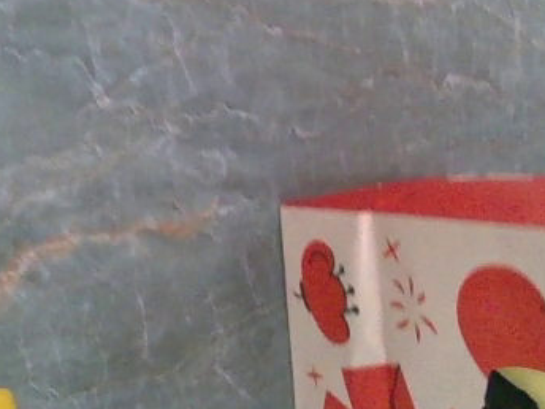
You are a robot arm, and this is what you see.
1. Looking at this photo, what's the depth of pixel (10,344)? Measure in cm. A rough figure will do.
Around 20 cm.
2. Who's closer to the camera, pixel (354,19) or pixel (463,313)?
Pixel (463,313).
3. What's the depth to pixel (466,373)? Measure in cm. A rough figure will do.
Around 18 cm.
4. Which sits closer to the camera, pixel (506,3) or pixel (311,406), in this frame?
Pixel (311,406).
5. What's the distance from my viewpoint to pixel (488,290)? Measure in cm. A rough figure will do.
Around 17 cm.
6. Could you tell me how far apart pixel (488,290) and pixel (466,373) really are? Measure in cm. A rough figure will do.
Around 3 cm.
